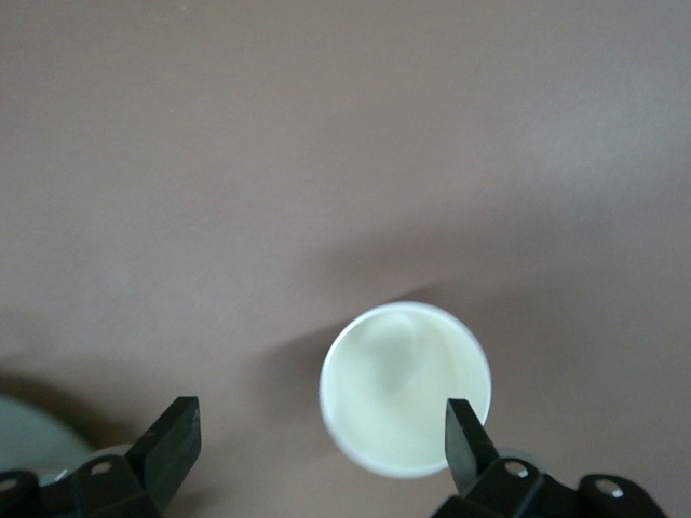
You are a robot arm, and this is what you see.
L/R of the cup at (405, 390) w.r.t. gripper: Right
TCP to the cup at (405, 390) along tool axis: 4.1 in
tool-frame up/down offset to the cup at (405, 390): 1.1 in down
